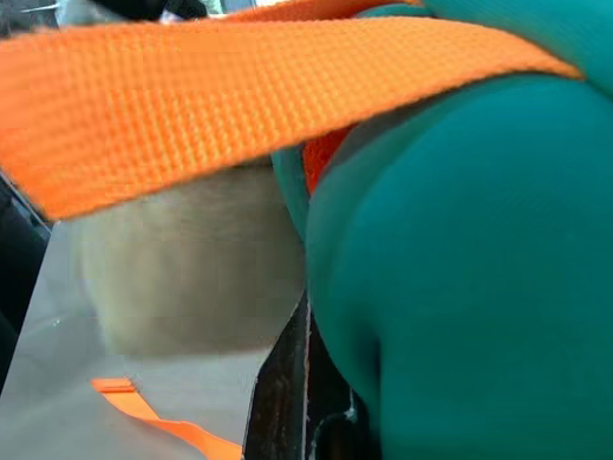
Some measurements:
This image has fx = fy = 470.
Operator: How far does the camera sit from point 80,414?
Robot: The camera is 31.9 cm from point 80,414.
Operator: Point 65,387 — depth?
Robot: About 34.0 cm.
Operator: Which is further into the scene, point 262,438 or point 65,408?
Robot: Point 65,408 is further.
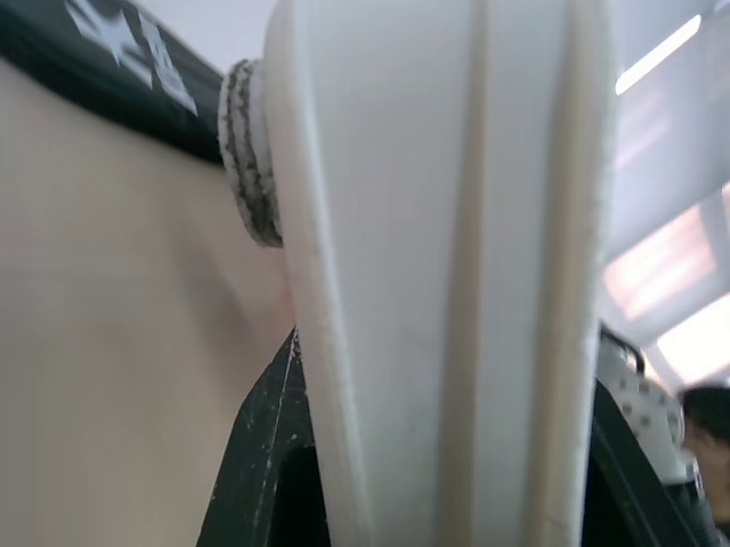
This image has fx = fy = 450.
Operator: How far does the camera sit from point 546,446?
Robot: The camera is 6.0 cm from point 546,446.
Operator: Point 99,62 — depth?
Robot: About 37.9 cm.
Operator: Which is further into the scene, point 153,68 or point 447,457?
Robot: Point 153,68 is further.
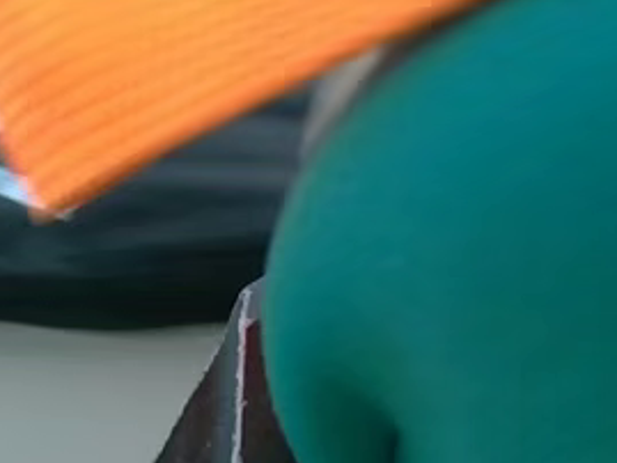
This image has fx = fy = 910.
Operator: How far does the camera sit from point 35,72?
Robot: The camera is 6.0 cm from point 35,72.
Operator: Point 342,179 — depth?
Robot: About 6.1 cm.
